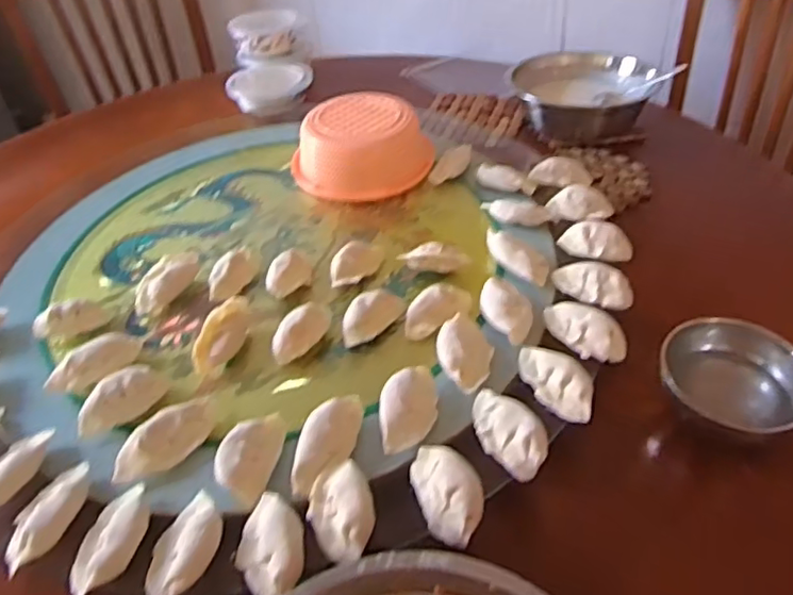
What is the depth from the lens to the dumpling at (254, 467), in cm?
45.6
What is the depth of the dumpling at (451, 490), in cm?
42.9
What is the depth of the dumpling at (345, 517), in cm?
41.9
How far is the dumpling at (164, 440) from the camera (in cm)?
47.4
